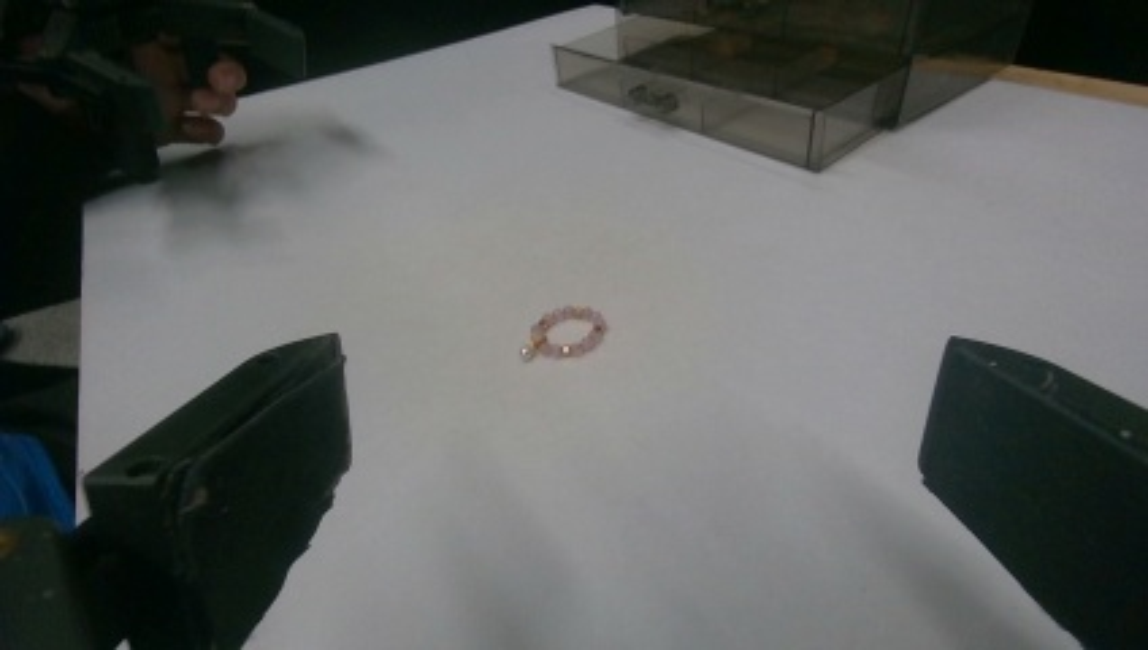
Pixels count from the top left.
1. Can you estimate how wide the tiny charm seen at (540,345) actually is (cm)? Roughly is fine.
3 centimeters
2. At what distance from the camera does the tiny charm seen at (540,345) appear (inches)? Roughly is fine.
8 inches
